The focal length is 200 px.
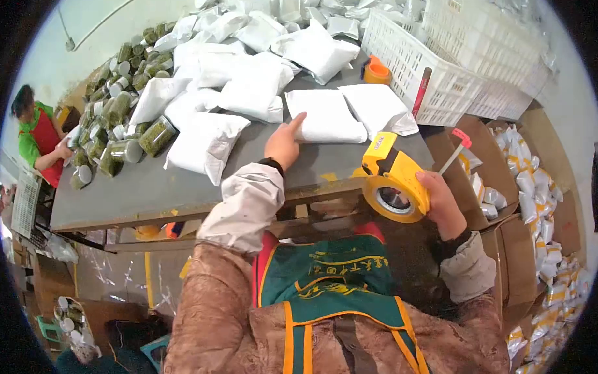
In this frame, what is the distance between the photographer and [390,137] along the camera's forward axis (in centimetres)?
29.6

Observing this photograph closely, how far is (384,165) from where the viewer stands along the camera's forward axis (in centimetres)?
30.0

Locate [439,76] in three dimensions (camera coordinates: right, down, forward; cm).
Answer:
(43.3, -34.4, 43.4)

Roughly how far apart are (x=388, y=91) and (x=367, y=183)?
33.1 centimetres

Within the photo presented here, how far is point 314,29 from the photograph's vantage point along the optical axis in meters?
0.525

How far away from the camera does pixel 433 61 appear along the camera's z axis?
403mm

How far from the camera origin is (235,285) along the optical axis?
0.235m

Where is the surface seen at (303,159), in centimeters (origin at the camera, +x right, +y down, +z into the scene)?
(1.1, -7.4, 52.7)

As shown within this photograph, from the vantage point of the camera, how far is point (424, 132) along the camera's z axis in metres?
0.806

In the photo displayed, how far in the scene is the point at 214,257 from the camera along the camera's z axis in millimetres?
251

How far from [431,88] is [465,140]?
0.775 feet

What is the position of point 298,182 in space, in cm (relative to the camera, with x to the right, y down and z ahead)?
(-0.1, -1.2, 50.0)

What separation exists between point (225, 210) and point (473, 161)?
4.517 ft

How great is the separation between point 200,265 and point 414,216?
0.369 meters

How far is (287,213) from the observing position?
3.303 ft

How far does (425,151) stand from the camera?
21.14 inches

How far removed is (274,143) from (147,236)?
2.853 ft

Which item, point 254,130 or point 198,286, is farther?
point 254,130

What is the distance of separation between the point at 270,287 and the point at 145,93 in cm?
71.1

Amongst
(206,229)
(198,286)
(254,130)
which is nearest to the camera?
(198,286)

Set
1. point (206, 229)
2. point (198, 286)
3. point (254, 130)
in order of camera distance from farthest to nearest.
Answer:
point (254, 130)
point (206, 229)
point (198, 286)

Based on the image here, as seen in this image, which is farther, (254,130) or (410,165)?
(254,130)

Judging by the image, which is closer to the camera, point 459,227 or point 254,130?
point 459,227
